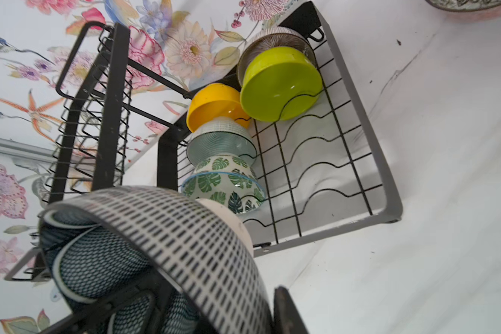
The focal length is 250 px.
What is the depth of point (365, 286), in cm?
28.2
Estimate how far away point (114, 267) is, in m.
0.142
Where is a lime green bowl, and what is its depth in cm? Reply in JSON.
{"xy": [282, 90], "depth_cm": 38.0}
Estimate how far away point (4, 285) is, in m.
0.614
